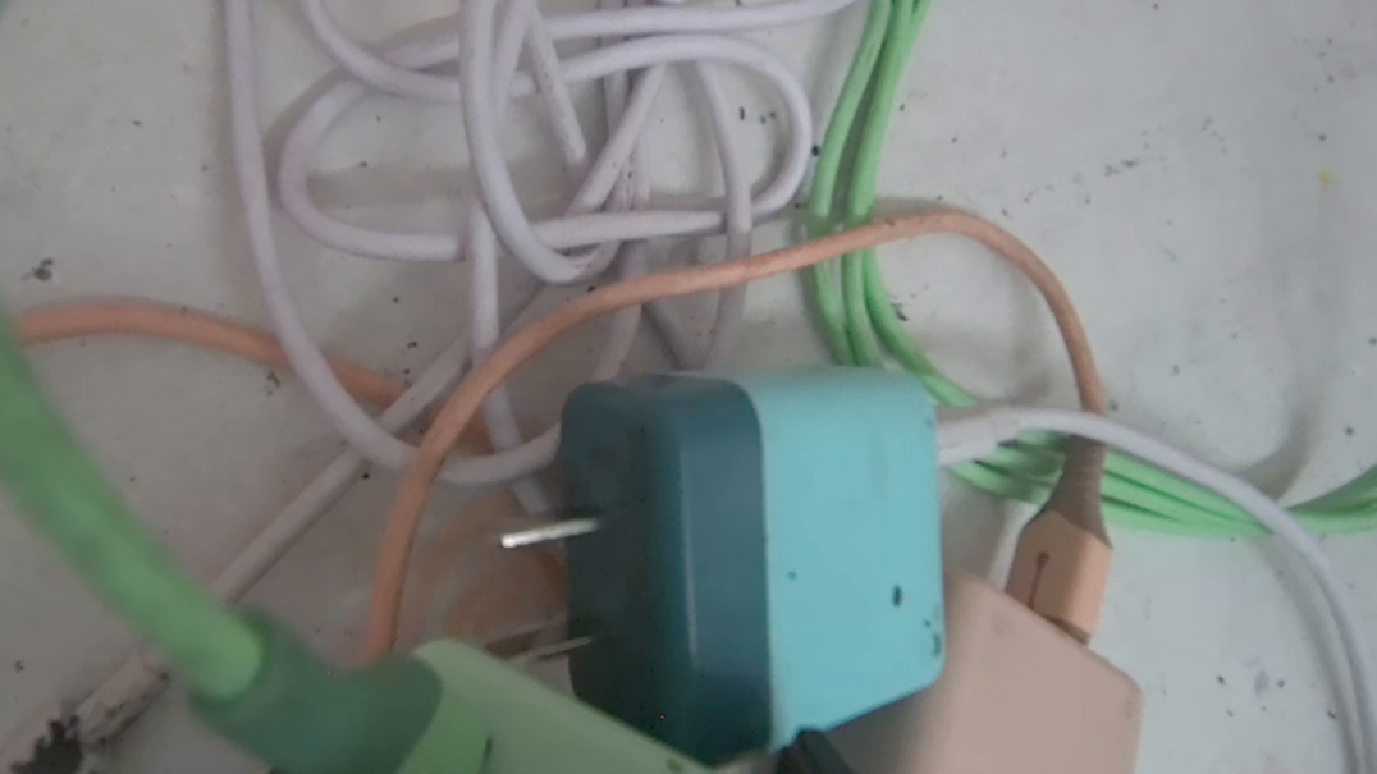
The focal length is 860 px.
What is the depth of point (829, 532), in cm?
10.3
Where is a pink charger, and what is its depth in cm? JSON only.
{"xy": [1014, 755], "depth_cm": 11.6}
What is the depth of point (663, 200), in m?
0.148
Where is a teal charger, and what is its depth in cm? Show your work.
Location: (803, 540)
Endpoints: (569, 574), (941, 560)
Size in the image = sqrt((941 - 569)**2 + (574 - 560)**2) = 372 px
True size ~ 4.8 cm
Distance from the camera = focal length * true size / size in the image = 860 * 4.8 / 372 = 11.1 cm
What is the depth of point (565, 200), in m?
0.142
